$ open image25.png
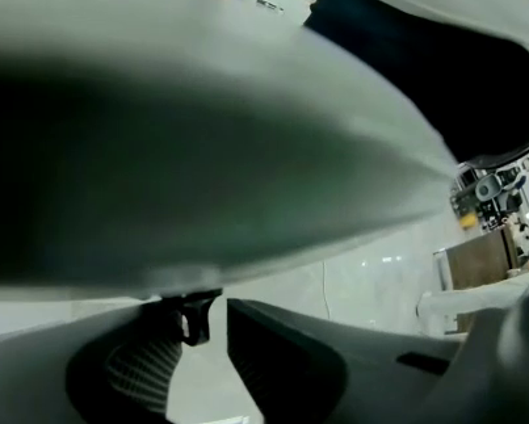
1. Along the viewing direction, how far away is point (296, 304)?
Around 79.6 cm
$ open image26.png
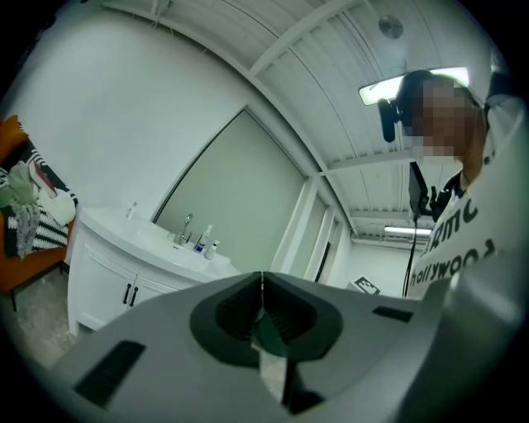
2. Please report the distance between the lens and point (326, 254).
Around 277.6 cm
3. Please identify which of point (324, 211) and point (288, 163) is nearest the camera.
Point (288, 163)
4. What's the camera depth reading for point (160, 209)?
Around 92.3 cm
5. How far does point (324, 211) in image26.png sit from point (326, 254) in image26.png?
Around 107.4 cm
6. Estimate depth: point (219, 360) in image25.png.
Around 56.0 cm
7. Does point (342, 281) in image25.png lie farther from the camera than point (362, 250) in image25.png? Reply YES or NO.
NO
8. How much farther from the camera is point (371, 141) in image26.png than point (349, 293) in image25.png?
32.7 cm
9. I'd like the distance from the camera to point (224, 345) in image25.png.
Around 58.5 cm
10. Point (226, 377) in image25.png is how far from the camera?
Around 54.8 cm
